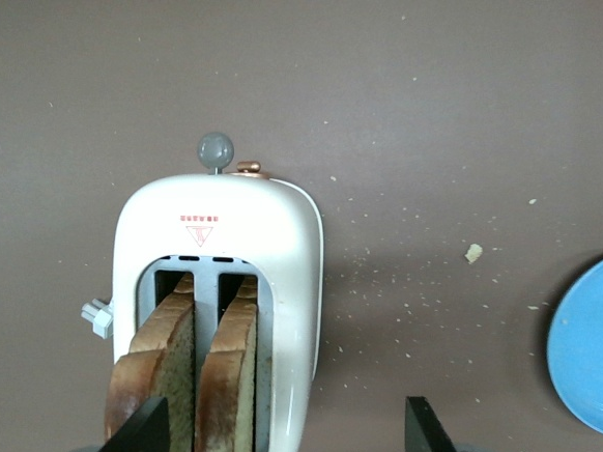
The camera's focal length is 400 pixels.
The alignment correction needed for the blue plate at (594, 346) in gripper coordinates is 29 cm right and 5 cm down.
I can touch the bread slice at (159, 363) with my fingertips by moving 7 cm left, 0 cm up and 4 cm forward.
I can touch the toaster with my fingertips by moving 5 cm left, 7 cm up and 9 cm forward.
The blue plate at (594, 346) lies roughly 38 cm from the fingertips.
